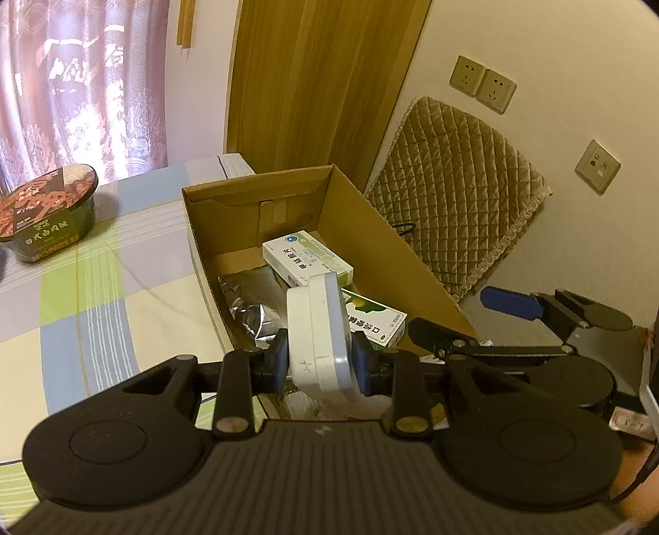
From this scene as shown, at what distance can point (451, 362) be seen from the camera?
9.2 cm

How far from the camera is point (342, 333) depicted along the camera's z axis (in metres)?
0.131

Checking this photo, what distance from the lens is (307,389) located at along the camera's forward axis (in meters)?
0.129

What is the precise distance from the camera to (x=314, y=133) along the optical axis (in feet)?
2.353

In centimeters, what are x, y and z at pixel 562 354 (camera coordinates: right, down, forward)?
(12.2, 4.7, 11.6)

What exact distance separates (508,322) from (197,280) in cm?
76.5

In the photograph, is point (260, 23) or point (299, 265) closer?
point (299, 265)

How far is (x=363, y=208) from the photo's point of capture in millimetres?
380

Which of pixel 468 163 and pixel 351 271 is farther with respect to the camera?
pixel 468 163

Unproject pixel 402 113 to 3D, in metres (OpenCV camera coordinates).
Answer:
(0.227, -0.430, 0.792)

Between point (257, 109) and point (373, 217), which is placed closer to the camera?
point (373, 217)

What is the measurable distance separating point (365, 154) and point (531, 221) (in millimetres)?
526

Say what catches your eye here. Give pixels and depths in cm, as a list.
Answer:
- silver foil bag [251, 301]: 32.7 cm
- checked tablecloth [82, 288]: 33.4 cm
- flat white case [319, 333]: 13.3 cm
- open cardboard box [371, 247]: 39.1 cm

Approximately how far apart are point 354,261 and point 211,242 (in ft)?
0.659

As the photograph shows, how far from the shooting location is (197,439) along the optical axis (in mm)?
52

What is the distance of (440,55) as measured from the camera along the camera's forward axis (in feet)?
2.023

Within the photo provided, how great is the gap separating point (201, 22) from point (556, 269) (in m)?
1.050

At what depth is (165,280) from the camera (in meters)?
0.382
